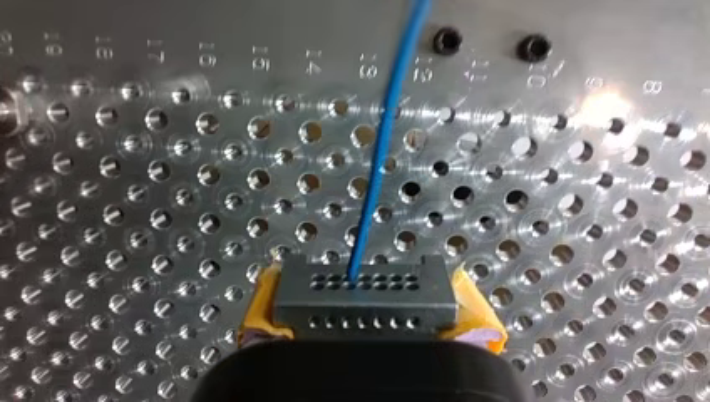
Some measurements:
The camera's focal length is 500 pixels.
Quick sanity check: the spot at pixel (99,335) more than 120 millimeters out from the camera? Yes.
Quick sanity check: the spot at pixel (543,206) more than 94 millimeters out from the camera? Yes.
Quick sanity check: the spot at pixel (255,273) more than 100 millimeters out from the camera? Yes.
